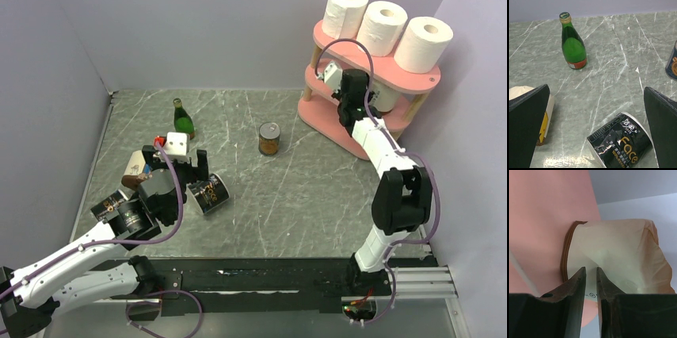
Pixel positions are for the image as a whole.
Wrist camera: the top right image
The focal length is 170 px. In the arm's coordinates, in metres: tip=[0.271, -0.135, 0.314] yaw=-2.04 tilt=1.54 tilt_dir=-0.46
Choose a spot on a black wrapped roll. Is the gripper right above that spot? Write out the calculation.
Black wrapped roll: pixel (621, 143)
Spot straight below the gripper: (600, 147)
Error right in the image: about 0.038 m
Error up in the image: about 0.007 m
Image right, in the arm's axes = (cos(yaw), sin(yaw)) = (cos(-2.04), sin(-2.04)) = (-0.452, -0.892)
Image up, in the arm's axes = (-sin(yaw), cos(yaw)) = (0.892, -0.452)
Move = error right * image right + error up * image up = 0.038 * (-0.452, -0.892) + 0.007 * (0.892, -0.452) = (-0.011, -0.037) m
Goal = tip + move = (0.271, -0.135) + (-0.011, -0.037) = (0.260, -0.172) m
Distance to move = sqrt((-0.011)^2 + (-0.037)^2) = 0.039 m
Lined up (within 0.02 m)? 0.039 >= 0.02, so no
